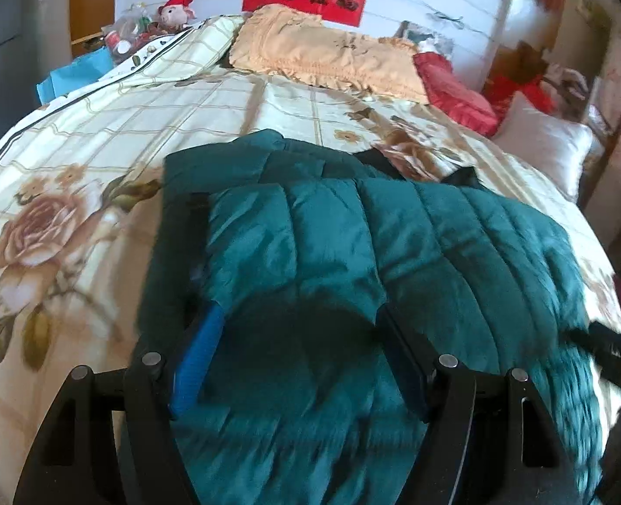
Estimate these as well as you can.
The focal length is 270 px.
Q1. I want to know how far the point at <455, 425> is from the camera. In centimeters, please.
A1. ~5cm

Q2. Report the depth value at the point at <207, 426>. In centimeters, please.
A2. ~10cm

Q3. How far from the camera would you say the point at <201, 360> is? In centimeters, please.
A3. ~8cm

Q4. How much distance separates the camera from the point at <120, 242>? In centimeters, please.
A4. ~19cm

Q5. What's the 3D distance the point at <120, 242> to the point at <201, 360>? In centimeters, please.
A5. ~17cm

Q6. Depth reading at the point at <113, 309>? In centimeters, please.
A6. ~15cm

